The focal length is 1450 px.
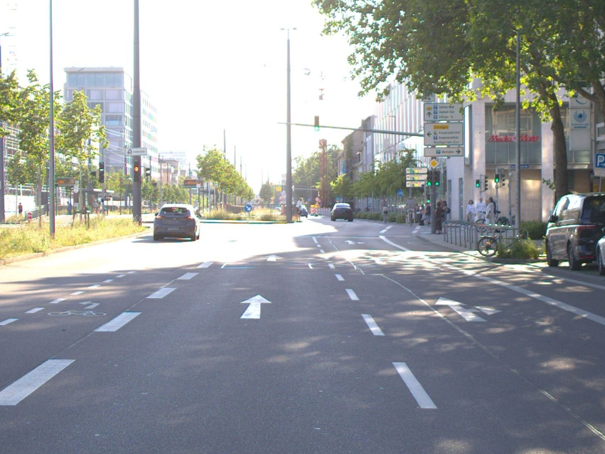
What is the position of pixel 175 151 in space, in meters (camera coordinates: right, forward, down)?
(-6.56, 74.53, -3.88)

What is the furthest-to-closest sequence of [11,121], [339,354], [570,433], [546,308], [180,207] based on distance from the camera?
[180,207], [11,121], [546,308], [339,354], [570,433]

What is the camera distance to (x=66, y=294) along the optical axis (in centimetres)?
2261

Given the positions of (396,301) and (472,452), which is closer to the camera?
(472,452)

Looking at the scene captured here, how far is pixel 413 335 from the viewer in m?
16.5

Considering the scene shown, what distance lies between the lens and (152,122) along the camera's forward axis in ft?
246

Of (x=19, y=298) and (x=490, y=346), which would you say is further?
(x=19, y=298)

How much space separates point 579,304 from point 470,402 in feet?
37.2

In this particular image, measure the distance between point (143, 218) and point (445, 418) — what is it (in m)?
58.8

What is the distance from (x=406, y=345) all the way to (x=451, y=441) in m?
5.98

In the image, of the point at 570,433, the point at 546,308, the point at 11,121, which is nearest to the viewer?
the point at 570,433

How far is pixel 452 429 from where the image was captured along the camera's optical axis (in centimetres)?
962

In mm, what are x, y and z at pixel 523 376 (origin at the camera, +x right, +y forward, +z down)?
(1955, 12810, 1316)

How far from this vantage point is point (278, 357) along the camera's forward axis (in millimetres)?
13933

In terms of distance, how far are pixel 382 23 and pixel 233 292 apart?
1172 inches

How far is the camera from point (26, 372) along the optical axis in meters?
12.3

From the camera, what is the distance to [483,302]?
21975 mm

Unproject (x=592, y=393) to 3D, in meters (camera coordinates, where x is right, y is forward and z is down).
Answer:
(2.34, 11.72, 1.34)

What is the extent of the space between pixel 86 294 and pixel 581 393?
12363 mm

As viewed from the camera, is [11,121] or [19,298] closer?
[19,298]

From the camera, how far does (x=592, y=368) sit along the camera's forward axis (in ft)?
44.6

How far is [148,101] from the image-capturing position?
75001 mm

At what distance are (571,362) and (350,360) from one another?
2.15 meters
